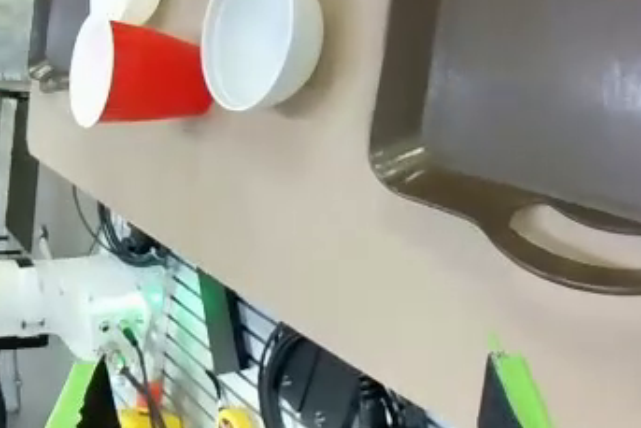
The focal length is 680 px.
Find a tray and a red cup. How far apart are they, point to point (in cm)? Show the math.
Tray: at (634, 28), depth ~ 28.4 cm
Red cup: at (131, 71), depth ~ 52.4 cm
Gap across the image ~ 28.7 cm
Depth gap = 52.4 - 28.4 = 24.0 cm
Total distance = sqrt(gap across the image**2 + depth gap**2) = sqrt(28.7**2 + 24.0**2) = 37.4 cm
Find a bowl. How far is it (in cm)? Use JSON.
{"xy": [264, 21], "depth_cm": 49.4}
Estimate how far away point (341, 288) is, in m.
0.45
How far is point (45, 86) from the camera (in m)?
0.91
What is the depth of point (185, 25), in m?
0.63
